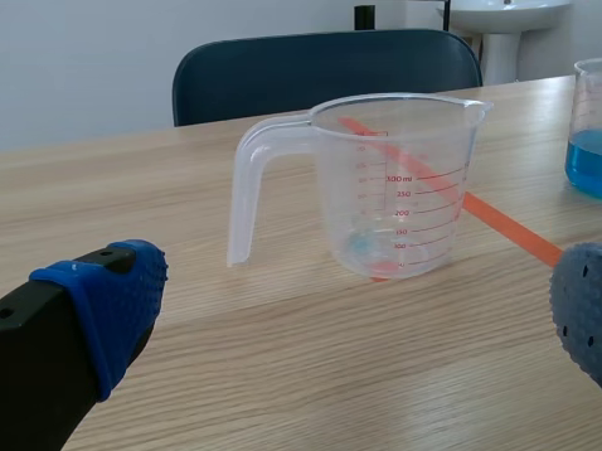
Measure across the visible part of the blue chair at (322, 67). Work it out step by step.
True size: about 42.5 cm
Edge pixels: (173, 87), (470, 48)
Apparent size = sqrt((470 - 173)^2 + (87 - 48)^2) = 300 px
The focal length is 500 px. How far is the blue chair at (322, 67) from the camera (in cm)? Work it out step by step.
Distance = focal length * true size / apparent size = 500 * 42.5 / 300 = 70.8 cm
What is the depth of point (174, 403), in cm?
21.2
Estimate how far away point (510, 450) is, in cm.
18.3
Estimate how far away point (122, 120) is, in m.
1.48
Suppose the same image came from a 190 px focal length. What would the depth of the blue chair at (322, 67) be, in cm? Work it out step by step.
Distance = focal length * true size / apparent size = 190 * 42.5 / 300 = 26.9 cm
